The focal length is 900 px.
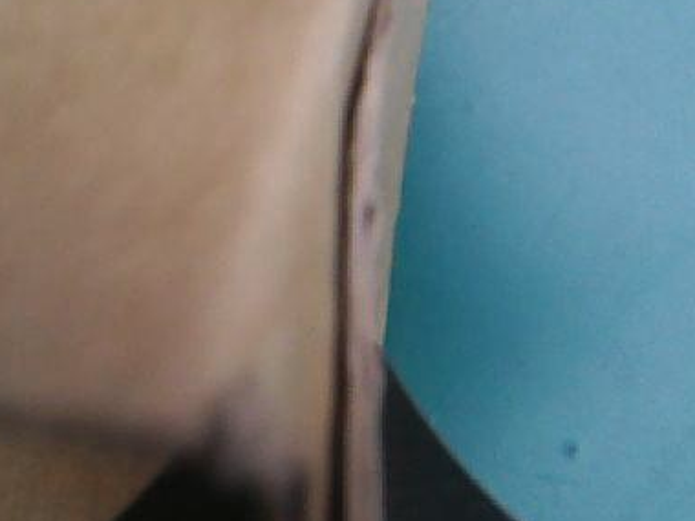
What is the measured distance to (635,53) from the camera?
227 millimetres

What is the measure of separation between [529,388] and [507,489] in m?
0.03

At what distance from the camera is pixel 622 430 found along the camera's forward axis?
0.785ft

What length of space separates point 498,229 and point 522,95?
3.5 cm

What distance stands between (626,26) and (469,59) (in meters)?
0.04

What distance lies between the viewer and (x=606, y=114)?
0.754ft

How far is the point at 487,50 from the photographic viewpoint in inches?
9.08

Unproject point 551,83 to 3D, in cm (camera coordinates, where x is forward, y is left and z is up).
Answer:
(23.0, -5.2, 4.5)

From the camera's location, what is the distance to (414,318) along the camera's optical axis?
0.789 feet

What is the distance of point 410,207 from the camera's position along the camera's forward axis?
0.779 feet

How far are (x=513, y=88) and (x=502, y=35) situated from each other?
0.01m

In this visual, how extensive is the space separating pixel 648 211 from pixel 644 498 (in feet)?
0.24

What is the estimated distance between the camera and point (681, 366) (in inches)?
9.29

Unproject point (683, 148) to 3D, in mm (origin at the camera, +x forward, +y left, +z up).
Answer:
(229, -83, 28)

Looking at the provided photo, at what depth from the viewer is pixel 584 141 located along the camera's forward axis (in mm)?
231

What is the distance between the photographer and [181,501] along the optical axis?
82mm

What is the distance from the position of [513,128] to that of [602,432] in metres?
0.08

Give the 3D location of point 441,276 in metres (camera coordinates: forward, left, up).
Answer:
(0.239, -0.024, -0.004)
